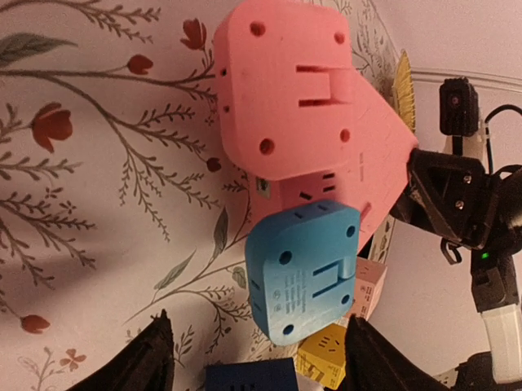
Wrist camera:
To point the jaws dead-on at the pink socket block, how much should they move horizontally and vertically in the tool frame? 0.050 m right and 0.043 m up
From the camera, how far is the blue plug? 0.110 m
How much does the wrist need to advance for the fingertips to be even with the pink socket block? 0.065 m
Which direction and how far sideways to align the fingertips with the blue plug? 0.018 m right
